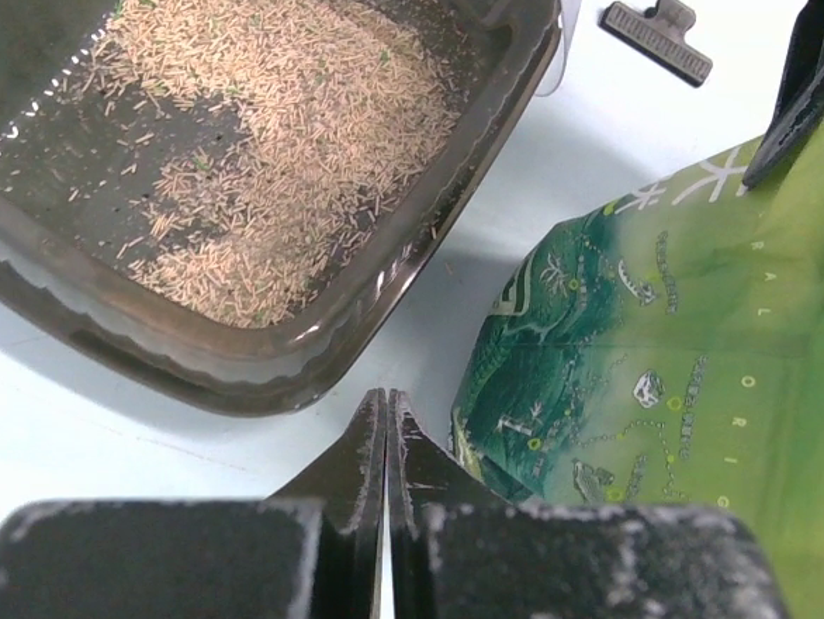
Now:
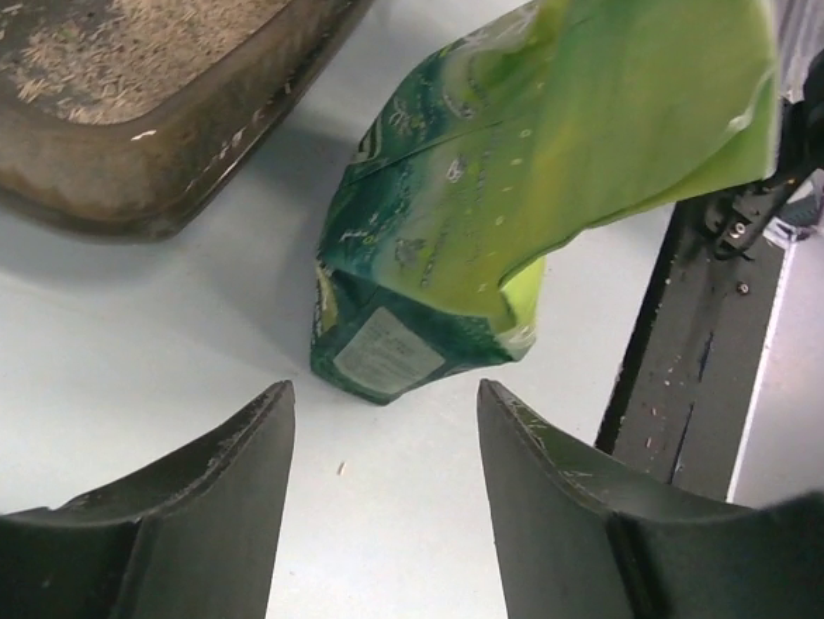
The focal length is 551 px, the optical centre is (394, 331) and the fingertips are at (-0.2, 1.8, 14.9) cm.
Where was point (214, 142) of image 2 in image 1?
[362, 308]
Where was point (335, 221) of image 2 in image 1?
[483, 391]
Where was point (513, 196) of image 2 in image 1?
[739, 475]
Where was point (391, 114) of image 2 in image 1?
[543, 269]
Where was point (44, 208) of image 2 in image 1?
[191, 387]
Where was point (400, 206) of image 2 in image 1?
[569, 405]
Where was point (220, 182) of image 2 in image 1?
[364, 345]
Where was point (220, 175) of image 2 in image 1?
[365, 338]
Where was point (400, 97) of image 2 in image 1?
[553, 253]
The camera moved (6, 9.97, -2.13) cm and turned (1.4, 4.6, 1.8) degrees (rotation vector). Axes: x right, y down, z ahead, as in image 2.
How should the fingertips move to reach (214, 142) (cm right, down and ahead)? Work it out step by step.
Same point in image 1: (362, 308)
Lens distortion: small
Without the rotation = (362, 308) rotated by (-1.4, -4.6, -1.8) degrees = (317, 323)
Shift in y = 323 - 142 = 181 px
Pixels from centre = 323 - 331 = -8 px
Depth = (focal length × move down - pixels from centre × move ahead) / shift = (551 × 9.97 - (-8) × (-2.13)) / 181 = (5493.47 - 17.04) / 181 = 5476.43 / 181 = 30.3 cm
Right of the camera = (x - centre x) × depth / focal length = (214 - 394) × 30.3 / 551 = -9.9 cm
Down from the camera = (y - centre y) × depth / focal length = (142 - 331) × 30.3 / 551 = -10.4 cm
Offset = (right, down, depth) - fingertips = (-9.9, -10.4, 30.3) - (-0.2, 1.8, 14.9) = (-9.7, -12.2, 15.4) cm
Would closing now pinch that exact spot? no
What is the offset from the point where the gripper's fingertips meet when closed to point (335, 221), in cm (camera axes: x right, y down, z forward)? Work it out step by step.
Same point in image 1: (483, 391)
Lens distortion: small
Without the rotation = (483, 391) rotated by (-1.4, -4.6, -1.8) degrees = (440, 402)
Shift in y = 402 - 221 = 181 px
Pixels from centre = 402 - 331 = 71 px
Depth = (focal length × move down - pixels from centre × move ahead) / shift = (551 × 9.97 - 71 × (-2.13)) / 181 = (5493.47 - (-151.23)) / 181 = 5644.7 / 181 = 31.2 cm
Right of the camera = (x - centre x) × depth / focal length = (335 - 394) × 31.2 / 551 = -3.3 cm
Down from the camera = (y - centre y) × depth / focal length = (221 - 331) × 31.2 / 551 = -6.2 cm
Offset = (right, down, depth) - fingertips = (-3.3, -6.2, 31.2) - (-0.2, 1.8, 14.9) = (-3.1, -8.0, 16.3) cm
Would closing now pinch that exact spot? no
